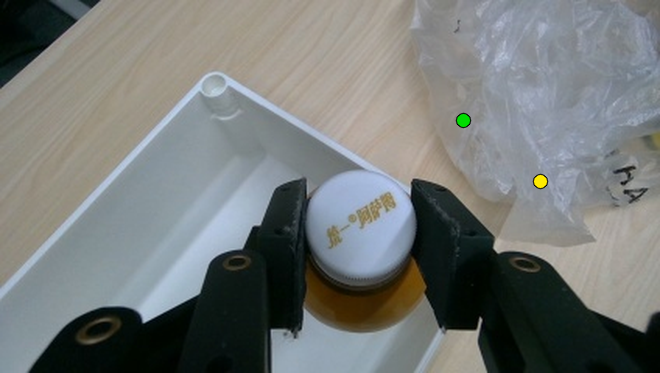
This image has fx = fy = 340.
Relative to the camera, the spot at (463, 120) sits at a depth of 24.7 centimeters.
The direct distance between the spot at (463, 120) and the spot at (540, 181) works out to 7.2 centimeters.
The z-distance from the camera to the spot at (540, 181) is 19.8 centimeters.
